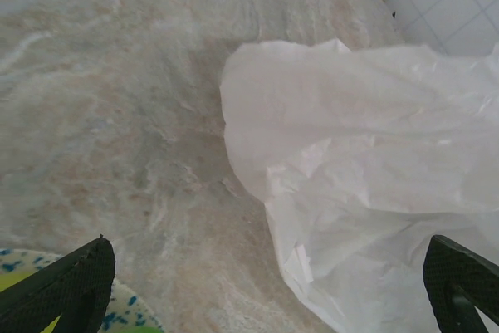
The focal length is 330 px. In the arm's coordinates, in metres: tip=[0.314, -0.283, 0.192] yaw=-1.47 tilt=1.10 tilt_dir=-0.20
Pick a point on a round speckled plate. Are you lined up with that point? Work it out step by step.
Round speckled plate: at (128, 311)
Going straight down, the gripper lands at: (148, 302)
Gap right in the picture ≈ -0.012 m
Gap up in the picture ≈ -0.007 m
Picture right, in the arm's axes = (cos(yaw), sin(yaw)) = (cos(-1.47), sin(-1.47)) = (0.101, -0.995)
Picture up, in the arm's axes = (-sin(yaw), cos(yaw)) = (0.995, 0.101)
Move = gap right × picture right + gap up × picture up = -0.012 × (0.101, -0.995) + (-0.007) × (0.995, 0.101) = (-0.008, 0.011) m
Goal = tip + move = (0.314, -0.283) + (-0.008, 0.011) = (0.306, -0.272) m
Length of the move = √((-0.008)² + 0.011²) = 0.014 m
Lined up (within 0.02 m)? 0.014 < 0.02, so yes
